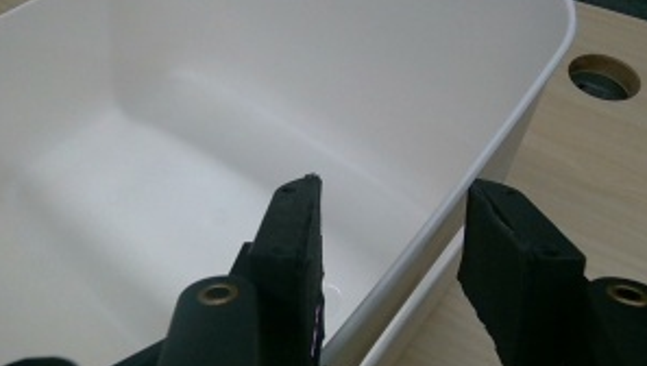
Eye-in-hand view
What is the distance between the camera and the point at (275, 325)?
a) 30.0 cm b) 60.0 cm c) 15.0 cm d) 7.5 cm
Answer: d
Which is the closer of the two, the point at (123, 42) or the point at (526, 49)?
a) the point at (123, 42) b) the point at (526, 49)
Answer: b
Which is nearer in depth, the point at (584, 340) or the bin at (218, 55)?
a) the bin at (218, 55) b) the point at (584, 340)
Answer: b
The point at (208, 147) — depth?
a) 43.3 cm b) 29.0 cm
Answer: b
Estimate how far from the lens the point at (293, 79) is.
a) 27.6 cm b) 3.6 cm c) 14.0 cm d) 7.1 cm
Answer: a
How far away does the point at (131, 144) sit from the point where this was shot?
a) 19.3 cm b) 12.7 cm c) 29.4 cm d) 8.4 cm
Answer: c
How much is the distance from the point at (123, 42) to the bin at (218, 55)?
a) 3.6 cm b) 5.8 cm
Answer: b
